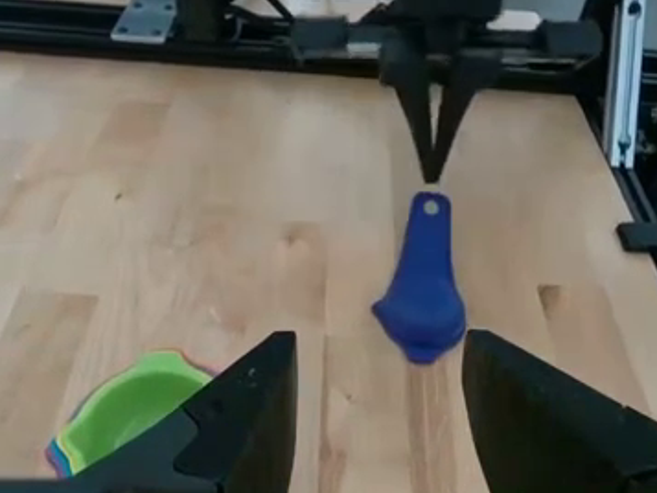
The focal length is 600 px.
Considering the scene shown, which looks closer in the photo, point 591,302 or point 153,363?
point 153,363

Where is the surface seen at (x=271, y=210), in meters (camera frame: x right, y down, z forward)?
(-0.041, -0.025, 0.426)

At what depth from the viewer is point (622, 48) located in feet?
1.622

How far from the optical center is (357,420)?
0.315m

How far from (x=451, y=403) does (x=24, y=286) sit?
26.5cm

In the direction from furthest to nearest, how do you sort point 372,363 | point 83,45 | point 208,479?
point 83,45 > point 372,363 > point 208,479

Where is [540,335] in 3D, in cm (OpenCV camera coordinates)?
(12.9, 5.5, 36.3)

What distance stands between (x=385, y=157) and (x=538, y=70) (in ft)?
0.632

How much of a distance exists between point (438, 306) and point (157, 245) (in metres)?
0.187

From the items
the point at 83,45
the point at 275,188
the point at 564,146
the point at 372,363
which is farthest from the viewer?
the point at 83,45

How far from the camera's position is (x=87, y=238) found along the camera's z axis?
39.5cm

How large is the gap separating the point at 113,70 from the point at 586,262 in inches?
16.94

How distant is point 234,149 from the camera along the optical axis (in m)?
0.471

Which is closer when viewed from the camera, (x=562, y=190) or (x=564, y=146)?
(x=562, y=190)

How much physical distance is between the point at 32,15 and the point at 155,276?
1.179ft

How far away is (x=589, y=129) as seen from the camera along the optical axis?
0.527 m

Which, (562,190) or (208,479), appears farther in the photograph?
(562,190)

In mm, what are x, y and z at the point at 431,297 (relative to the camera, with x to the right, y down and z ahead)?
(60, 30, 348)

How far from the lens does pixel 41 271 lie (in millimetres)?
373

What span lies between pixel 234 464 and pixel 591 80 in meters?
0.569

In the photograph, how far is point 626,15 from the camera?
492mm

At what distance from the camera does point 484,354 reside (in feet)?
0.313

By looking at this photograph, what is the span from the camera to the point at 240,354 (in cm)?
33.9
